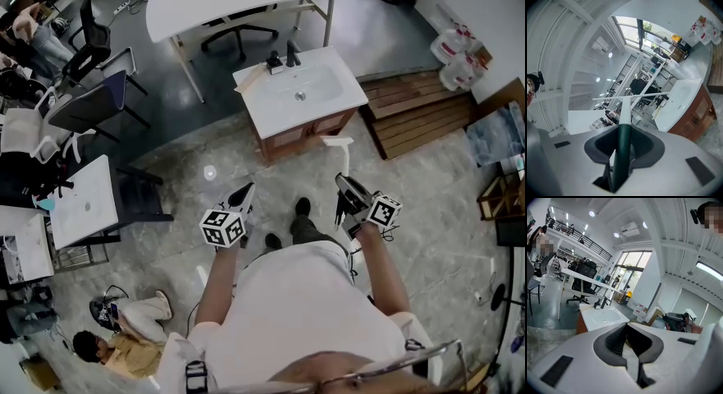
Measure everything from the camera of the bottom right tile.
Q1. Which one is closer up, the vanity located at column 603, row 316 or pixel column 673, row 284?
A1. Pretty sure it's the vanity located at column 603, row 316.

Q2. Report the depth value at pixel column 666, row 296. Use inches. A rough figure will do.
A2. Its depth is about 97 in.

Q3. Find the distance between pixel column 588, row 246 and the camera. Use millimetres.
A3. It's roughly 3643 mm from the lens.

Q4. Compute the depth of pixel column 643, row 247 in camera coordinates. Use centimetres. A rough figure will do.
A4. Roughly 371 cm.

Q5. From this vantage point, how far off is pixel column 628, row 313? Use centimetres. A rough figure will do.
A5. Somewhere near 253 cm.

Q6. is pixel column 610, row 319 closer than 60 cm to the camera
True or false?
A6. False.

